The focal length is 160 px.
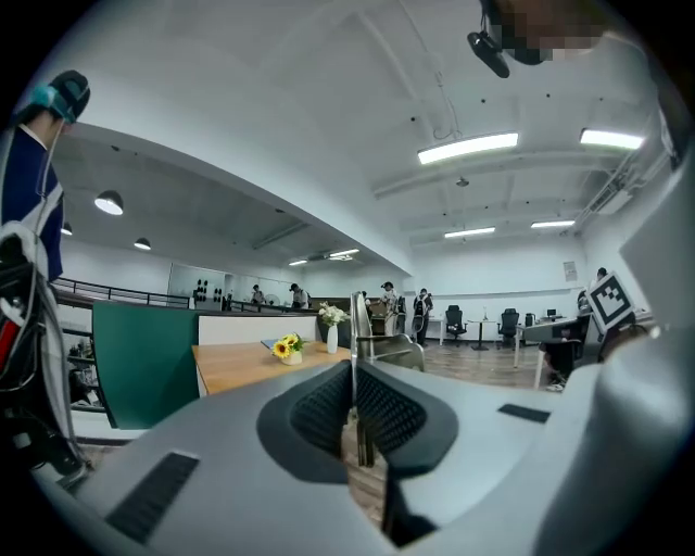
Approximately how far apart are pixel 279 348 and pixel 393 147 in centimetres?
307.7

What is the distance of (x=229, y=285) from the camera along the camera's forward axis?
4.93 metres

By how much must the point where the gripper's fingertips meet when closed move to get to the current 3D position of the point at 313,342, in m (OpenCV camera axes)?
(-0.317, 0.519, 1.267)

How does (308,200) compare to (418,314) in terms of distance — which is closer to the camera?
(308,200)

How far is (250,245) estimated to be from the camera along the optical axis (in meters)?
5.61

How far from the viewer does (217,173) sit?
41.18 inches

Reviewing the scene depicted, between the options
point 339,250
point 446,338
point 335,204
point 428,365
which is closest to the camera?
point 335,204

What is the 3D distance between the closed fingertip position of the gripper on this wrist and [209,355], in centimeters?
107.1

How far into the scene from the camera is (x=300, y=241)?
566.1cm

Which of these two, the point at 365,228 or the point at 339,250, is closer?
the point at 365,228

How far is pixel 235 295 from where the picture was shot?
4939 mm

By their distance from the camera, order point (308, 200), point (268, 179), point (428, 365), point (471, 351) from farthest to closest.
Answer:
point (471, 351) → point (428, 365) → point (308, 200) → point (268, 179)

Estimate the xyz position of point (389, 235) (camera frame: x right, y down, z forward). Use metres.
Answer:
(0.976, -1.026, 3.754)

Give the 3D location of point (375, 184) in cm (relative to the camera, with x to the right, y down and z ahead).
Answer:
(55.5, -194.2, 307.6)

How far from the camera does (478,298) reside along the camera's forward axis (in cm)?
396.8

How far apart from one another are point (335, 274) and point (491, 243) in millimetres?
5329

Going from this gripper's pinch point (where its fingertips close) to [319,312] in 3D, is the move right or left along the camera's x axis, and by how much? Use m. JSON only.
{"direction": "left", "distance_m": 0.203}

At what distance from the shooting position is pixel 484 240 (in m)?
3.97

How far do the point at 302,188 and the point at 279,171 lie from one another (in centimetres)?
33.1

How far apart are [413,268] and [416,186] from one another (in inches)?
113.24

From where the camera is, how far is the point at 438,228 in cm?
390.4

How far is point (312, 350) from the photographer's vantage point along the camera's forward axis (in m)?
1.14

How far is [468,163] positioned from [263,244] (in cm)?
618.0

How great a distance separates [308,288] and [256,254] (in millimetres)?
2339

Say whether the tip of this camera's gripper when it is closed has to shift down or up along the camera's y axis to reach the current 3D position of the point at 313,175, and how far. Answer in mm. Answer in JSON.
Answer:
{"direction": "up", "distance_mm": 1384}

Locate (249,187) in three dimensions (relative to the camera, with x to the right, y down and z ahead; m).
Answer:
(-0.934, -0.860, 1.291)
